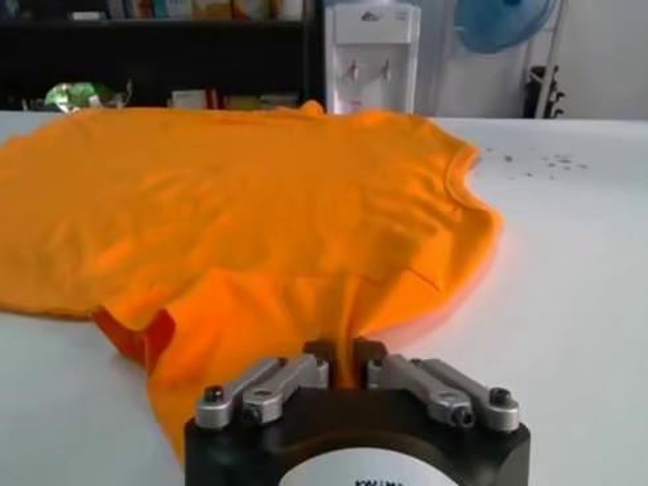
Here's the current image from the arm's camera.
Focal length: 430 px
1. Which of these two is further from the camera: the spot at 267,103, the spot at 218,312?
spot at 267,103
2. Estimate the camera's range to the spot at 207,144. Report lengths in meters. Number only.
0.509
3. checking depth order, the spot at 495,184 or the spot at 157,156 nearer the camera?
spot at 495,184
4. Of the spot at 359,66 and the spot at 346,235, which sits deeper in the scene?
spot at 359,66
